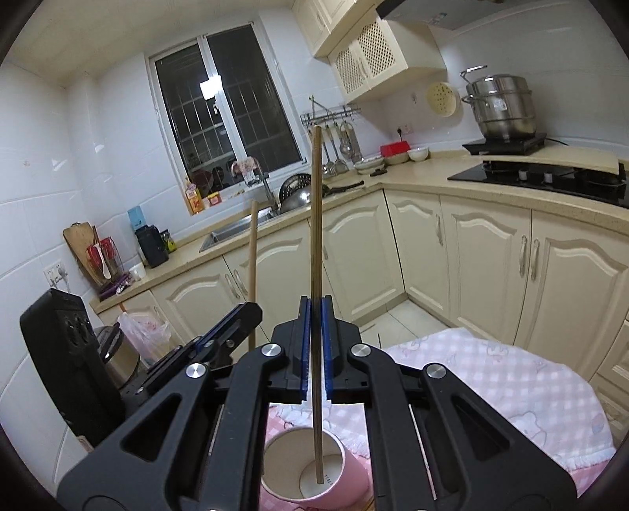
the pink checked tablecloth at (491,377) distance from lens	219 mm
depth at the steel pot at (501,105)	552 mm
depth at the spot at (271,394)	67 mm
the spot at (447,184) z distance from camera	782 mm
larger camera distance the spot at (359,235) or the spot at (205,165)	the spot at (205,165)
